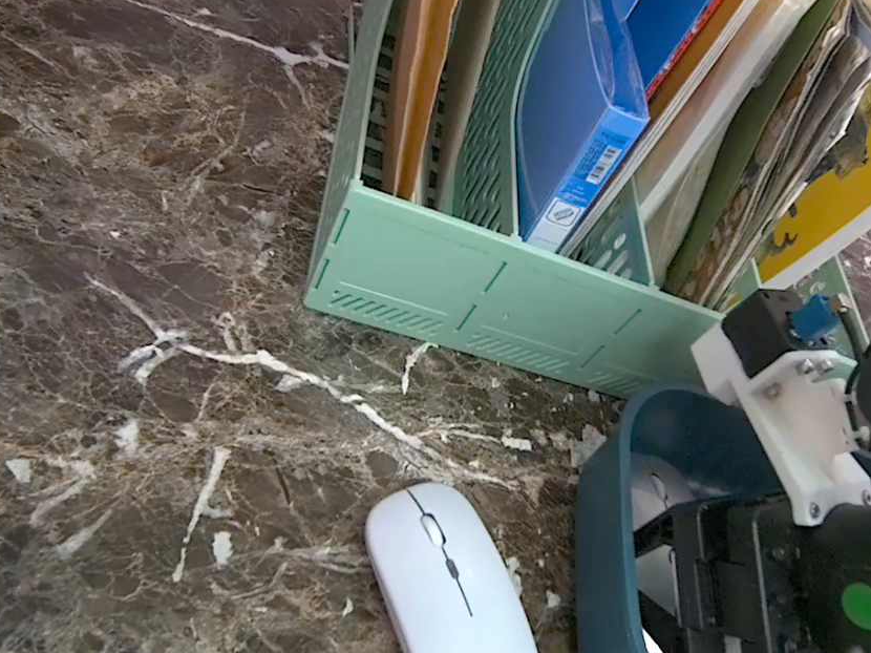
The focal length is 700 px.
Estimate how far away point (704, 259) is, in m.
0.412
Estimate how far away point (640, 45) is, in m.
0.362
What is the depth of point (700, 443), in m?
0.393
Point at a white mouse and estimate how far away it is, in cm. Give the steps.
Position in the image: (441, 573)
Edges: (401, 644), (519, 601)
Apparent span = √((519 - 401)² + (644 - 601)²) = 126 px
Actual span ≈ 5.4 cm
Depth = focal length · actual span / apparent span = 700 · 5.4 / 126 = 30.0 cm
